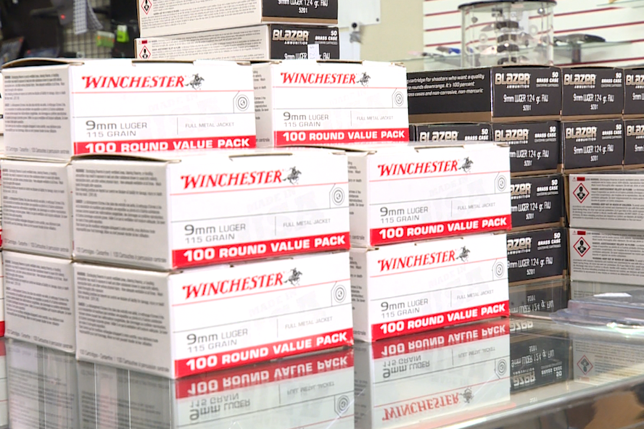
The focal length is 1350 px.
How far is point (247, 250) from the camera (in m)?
0.833
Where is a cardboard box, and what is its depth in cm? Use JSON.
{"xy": [213, 313], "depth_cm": 82.0}
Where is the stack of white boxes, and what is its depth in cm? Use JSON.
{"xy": [428, 237], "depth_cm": 93.2}
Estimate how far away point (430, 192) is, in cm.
93.0
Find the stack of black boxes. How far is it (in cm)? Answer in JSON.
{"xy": [531, 161], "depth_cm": 119.2}
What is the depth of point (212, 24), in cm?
109.9
